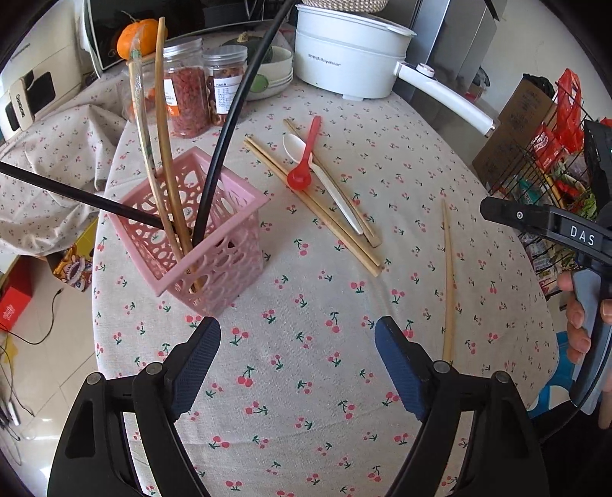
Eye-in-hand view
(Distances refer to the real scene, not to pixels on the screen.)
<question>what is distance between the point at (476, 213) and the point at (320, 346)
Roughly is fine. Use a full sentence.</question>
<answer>From the point at (476, 213) to the point at (320, 346) it is 31 centimetres.</answer>
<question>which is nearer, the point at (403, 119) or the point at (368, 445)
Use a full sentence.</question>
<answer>Looking at the point at (403, 119) and the point at (368, 445), the camera sits closer to the point at (368, 445).</answer>
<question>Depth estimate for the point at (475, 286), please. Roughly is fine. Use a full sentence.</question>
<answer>The distance from the camera to the point at (475, 286) is 23 centimetres.</answer>
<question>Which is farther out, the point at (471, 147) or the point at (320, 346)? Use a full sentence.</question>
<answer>Comparing the point at (320, 346) and the point at (471, 147), the more distant object is the point at (471, 147).</answer>
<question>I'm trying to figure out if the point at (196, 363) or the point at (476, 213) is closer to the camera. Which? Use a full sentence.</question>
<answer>For the point at (196, 363) versus the point at (476, 213), closer to the camera is the point at (196, 363).</answer>
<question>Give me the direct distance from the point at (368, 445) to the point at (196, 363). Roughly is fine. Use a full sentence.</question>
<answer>The real-world distance between the point at (368, 445) and the point at (196, 363) is approximately 17 centimetres.</answer>
